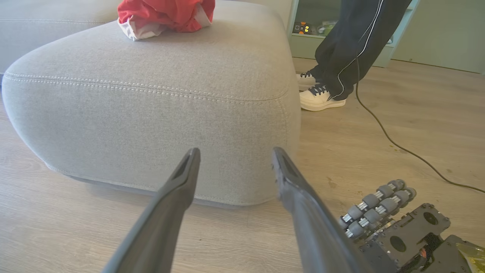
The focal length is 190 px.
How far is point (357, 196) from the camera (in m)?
0.550
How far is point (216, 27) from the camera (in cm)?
42.1
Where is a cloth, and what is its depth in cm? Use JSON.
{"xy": [149, 16], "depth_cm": 30.3}
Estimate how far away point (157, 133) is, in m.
0.286
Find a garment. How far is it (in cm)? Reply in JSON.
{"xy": [371, 17], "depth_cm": 63.3}
